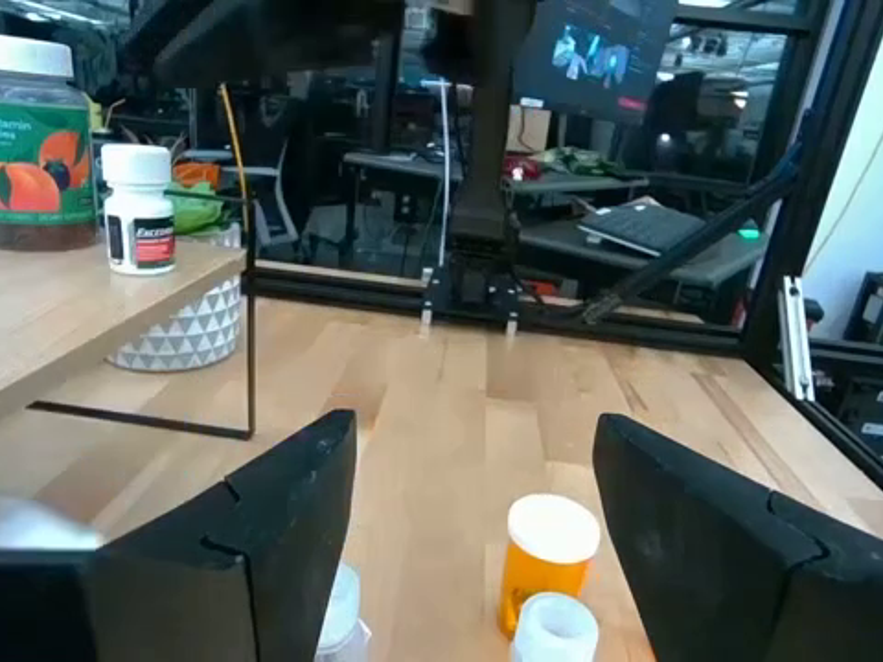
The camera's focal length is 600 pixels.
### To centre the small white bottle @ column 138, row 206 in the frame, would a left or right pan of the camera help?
left

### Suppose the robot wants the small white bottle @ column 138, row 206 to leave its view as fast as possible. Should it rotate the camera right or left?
right

